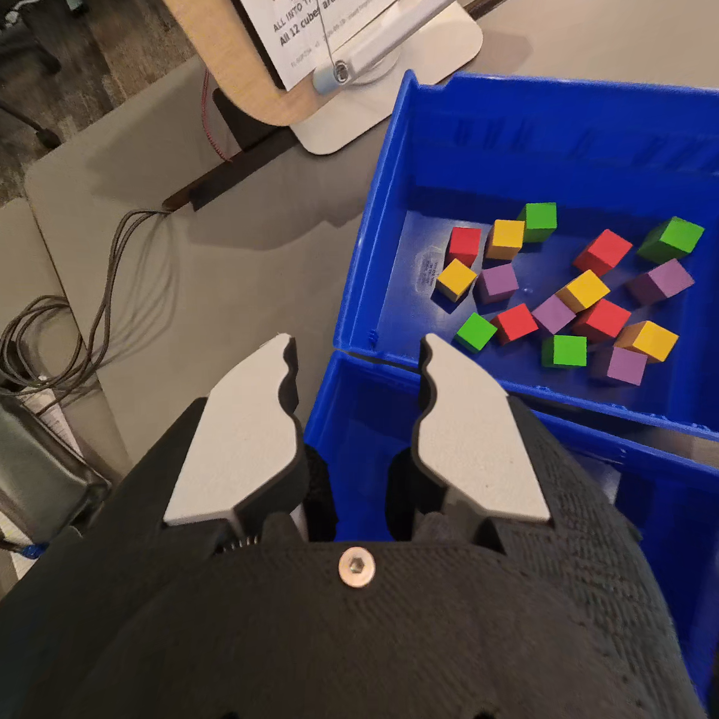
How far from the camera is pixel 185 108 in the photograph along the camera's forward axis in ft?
1.217

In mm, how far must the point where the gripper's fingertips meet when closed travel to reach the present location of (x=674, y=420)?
286

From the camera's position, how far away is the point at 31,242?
1.341 feet

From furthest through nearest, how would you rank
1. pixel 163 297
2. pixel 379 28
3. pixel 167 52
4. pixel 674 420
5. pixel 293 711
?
pixel 167 52 → pixel 163 297 → pixel 674 420 → pixel 379 28 → pixel 293 711

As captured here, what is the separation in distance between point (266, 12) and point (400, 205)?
0.154m

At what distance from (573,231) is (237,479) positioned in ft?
1.154

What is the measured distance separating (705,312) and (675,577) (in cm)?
20.5

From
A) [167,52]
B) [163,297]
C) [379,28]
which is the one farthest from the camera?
[167,52]

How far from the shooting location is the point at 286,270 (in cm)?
32.7

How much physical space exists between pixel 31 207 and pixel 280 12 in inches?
16.34

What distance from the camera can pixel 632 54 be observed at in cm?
30.2

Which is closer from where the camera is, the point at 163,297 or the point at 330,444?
the point at 330,444

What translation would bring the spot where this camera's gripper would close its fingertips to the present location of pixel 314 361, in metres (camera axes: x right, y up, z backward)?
(-0.046, -0.012, -0.166)

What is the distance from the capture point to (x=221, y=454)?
0.073 metres

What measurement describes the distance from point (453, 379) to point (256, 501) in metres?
0.067

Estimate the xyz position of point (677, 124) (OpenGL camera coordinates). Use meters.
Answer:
(0.219, 0.162, -0.207)

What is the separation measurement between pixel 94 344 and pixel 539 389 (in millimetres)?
447

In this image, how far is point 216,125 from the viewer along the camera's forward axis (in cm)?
36.2

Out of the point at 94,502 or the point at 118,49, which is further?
the point at 118,49

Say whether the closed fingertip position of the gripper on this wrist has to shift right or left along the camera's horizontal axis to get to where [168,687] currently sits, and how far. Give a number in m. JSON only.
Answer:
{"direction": "left", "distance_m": 0.024}

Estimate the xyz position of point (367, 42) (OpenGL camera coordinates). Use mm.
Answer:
(6, 223, -212)

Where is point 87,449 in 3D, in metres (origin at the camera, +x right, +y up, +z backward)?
(-0.332, -0.110, -0.368)

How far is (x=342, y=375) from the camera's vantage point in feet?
0.768

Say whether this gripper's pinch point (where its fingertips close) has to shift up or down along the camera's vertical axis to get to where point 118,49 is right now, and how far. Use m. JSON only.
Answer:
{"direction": "up", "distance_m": 1.405}

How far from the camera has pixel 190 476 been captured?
0.068m

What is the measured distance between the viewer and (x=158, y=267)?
0.349m

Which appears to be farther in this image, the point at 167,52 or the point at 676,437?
the point at 167,52
